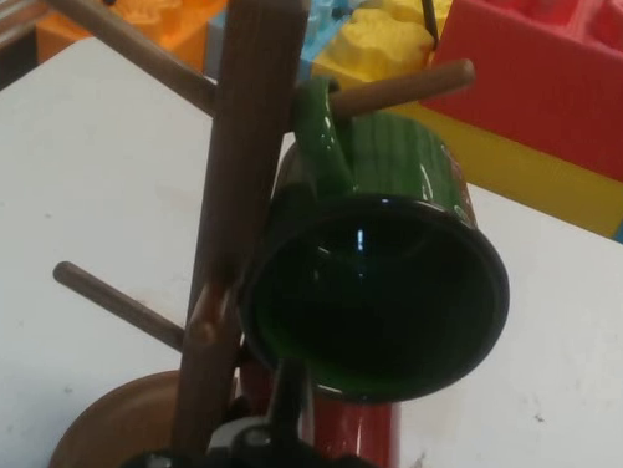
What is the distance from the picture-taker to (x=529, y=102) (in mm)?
902

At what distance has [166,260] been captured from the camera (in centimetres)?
55.0

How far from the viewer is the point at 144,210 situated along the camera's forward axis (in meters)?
0.582

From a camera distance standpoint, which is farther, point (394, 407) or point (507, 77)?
point (507, 77)

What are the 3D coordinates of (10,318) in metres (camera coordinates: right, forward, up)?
(-0.191, 0.490, -0.053)

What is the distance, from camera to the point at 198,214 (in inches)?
23.30

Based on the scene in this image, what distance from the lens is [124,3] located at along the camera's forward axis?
91.6 centimetres

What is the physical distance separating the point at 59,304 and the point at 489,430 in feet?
0.971

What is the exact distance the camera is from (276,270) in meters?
0.284

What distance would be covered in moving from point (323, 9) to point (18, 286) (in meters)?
0.649

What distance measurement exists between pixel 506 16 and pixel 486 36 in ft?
0.103

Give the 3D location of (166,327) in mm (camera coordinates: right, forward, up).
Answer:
(-61, 319, -40)

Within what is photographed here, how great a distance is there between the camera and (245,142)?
0.787 ft

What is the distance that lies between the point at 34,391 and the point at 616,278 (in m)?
0.463

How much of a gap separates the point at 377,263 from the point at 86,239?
30.6cm

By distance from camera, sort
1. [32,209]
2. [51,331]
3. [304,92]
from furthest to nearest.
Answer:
[32,209], [51,331], [304,92]

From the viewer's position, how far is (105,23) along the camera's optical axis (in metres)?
0.225

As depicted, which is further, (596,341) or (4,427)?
(596,341)

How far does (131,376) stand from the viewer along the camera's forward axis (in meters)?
0.475

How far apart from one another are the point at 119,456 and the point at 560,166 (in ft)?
2.297

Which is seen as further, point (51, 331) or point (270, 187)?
point (51, 331)

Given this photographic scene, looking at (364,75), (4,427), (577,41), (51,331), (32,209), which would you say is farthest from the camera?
(364,75)

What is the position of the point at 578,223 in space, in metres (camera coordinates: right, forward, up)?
(0.351, 0.977, 0.014)
